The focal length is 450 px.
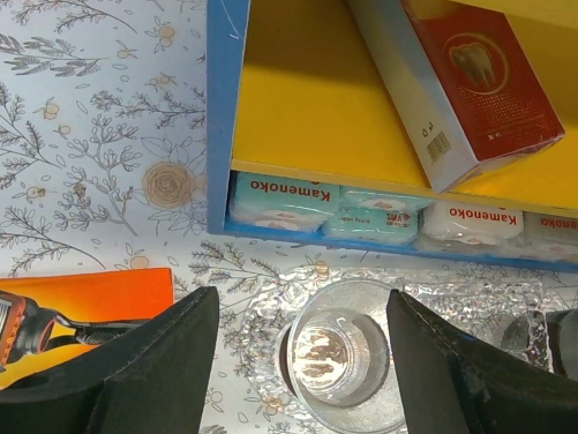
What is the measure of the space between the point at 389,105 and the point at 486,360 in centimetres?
18.4

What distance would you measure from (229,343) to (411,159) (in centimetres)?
19.0

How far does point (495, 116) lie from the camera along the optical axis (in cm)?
20.6

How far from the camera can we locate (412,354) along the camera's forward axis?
0.115 meters

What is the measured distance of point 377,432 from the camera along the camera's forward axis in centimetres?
22.5

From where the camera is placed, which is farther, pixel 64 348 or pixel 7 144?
pixel 7 144

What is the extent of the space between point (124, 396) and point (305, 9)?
9.24 inches

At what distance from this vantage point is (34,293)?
0.304 m

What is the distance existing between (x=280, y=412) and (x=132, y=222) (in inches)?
7.14

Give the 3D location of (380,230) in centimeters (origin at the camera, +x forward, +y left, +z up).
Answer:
(33.7, -6.8, -1.0)

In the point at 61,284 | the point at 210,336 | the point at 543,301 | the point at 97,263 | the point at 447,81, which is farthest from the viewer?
the point at 543,301

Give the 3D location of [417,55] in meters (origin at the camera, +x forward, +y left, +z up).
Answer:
(0.214, -0.060, 0.075)

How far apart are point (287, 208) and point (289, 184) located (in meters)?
0.016

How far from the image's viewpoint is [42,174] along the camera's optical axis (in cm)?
34.9

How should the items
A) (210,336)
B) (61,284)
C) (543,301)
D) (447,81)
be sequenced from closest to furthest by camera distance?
(210,336), (447,81), (61,284), (543,301)

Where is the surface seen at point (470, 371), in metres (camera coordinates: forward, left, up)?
(0.079, -0.033, -0.028)

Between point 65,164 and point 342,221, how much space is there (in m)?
0.215

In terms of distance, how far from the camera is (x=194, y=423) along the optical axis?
0.120 meters

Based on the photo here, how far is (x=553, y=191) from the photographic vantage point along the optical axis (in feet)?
0.823

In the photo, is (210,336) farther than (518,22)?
No

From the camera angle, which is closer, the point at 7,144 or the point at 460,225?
the point at 460,225

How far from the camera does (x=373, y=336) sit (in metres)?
0.290

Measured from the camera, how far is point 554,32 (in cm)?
28.5
